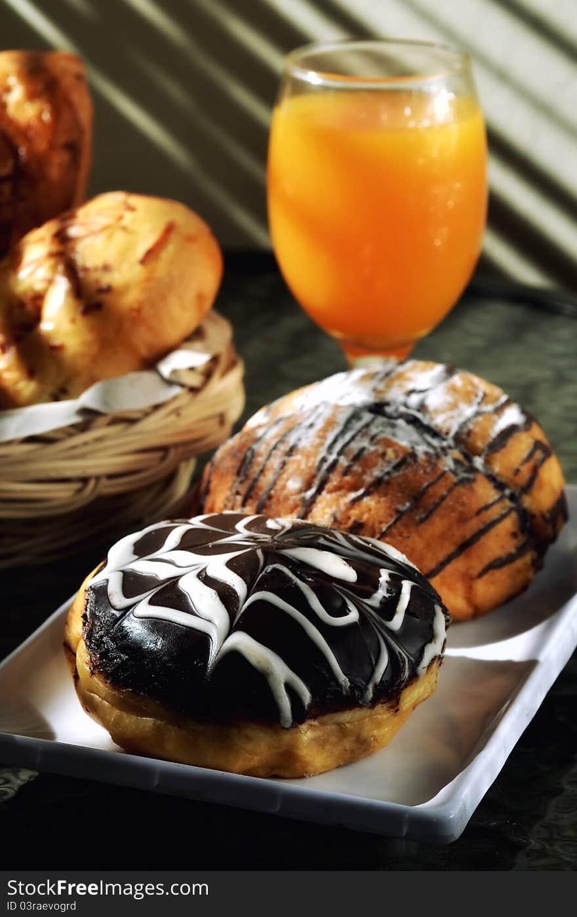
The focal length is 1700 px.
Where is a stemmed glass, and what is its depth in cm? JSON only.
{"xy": [378, 189], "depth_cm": 60.1}
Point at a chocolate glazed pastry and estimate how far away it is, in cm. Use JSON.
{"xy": [255, 643], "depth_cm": 40.9}
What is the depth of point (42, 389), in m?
0.552
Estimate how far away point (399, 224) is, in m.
0.606
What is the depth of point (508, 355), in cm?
70.4
